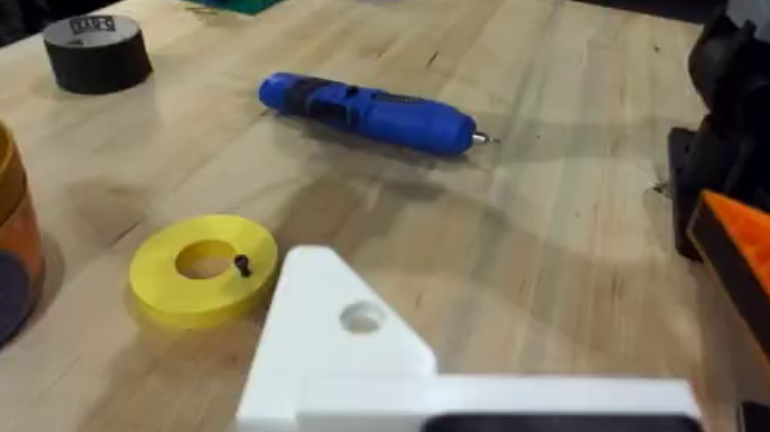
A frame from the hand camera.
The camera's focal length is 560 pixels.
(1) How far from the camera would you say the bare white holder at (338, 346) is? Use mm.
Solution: 124 mm
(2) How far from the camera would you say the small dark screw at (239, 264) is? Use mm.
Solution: 347 mm
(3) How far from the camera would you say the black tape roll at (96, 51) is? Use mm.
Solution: 522 mm
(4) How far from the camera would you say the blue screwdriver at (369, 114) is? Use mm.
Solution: 496 mm
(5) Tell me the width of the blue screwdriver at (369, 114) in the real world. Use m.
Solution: 0.044 m
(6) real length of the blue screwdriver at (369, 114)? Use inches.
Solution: 8.5 in
